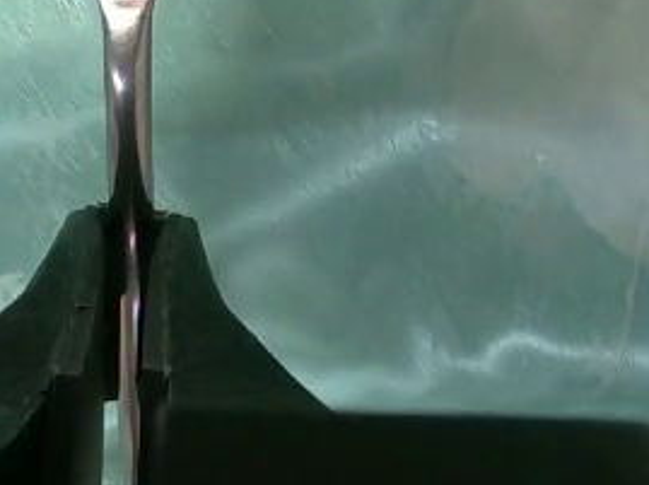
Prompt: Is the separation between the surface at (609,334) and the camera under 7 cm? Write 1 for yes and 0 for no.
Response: 0

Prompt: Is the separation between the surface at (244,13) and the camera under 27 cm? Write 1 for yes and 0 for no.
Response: 1

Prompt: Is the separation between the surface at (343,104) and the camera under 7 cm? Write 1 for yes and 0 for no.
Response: 0

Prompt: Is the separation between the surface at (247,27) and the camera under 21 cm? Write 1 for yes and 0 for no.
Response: 1

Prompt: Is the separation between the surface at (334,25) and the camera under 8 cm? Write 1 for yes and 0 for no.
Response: 0

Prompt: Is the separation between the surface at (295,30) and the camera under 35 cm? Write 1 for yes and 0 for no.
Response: 1

